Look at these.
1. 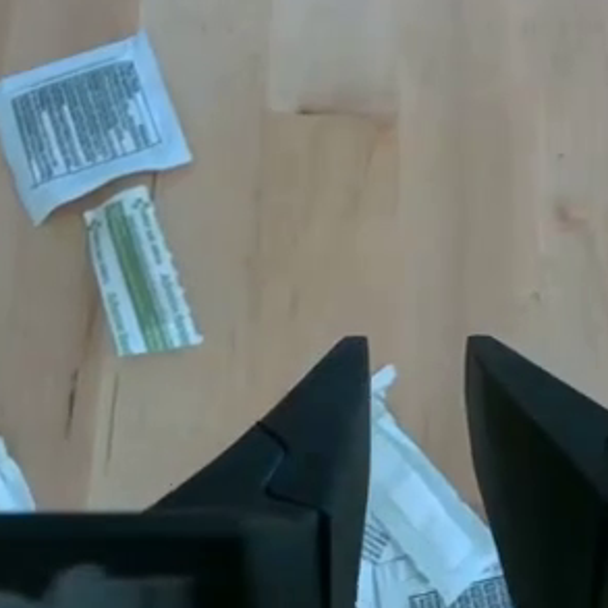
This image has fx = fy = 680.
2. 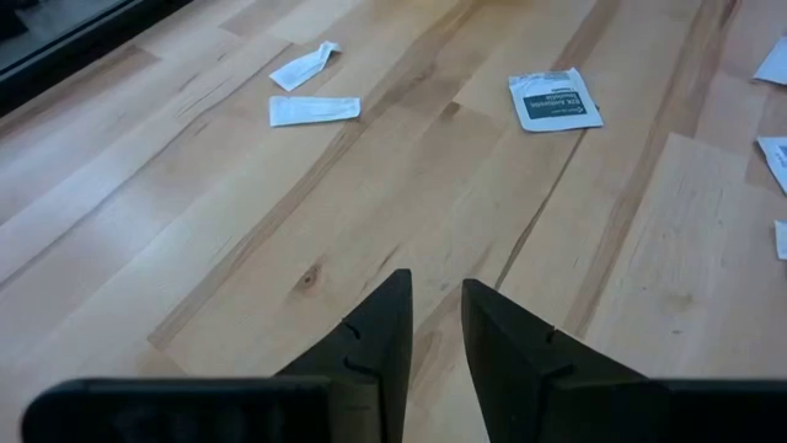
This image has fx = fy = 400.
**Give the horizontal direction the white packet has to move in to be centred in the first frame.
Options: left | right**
left

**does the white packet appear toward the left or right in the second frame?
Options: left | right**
right

